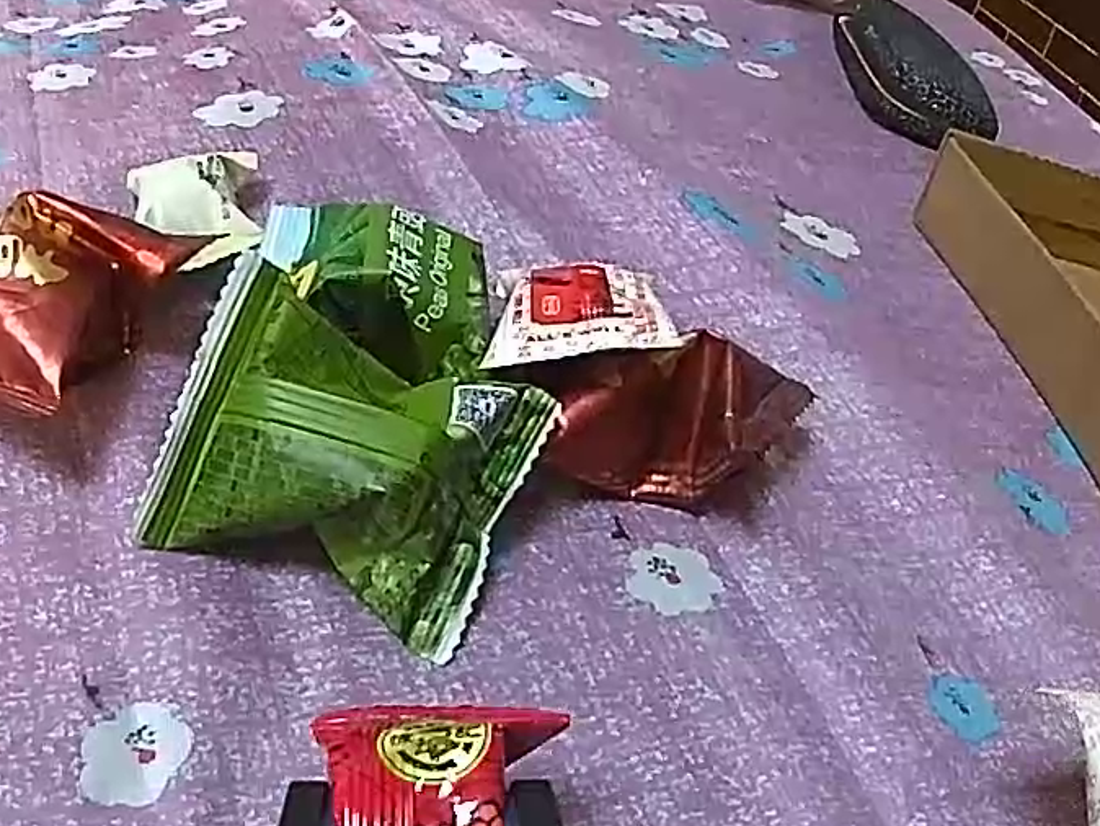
1. What would you say the width of the dark red packet near (656, 426) is? Use a full sentence.
A grasp on the dark red packet near (656, 426) requires a jaw opening of about 3.3 cm.
2. Can you tell how far the dark red packet near (656, 426) is from the camera? Use a full sentence.
The camera is separated from the dark red packet near (656, 426) by 19.4 cm.
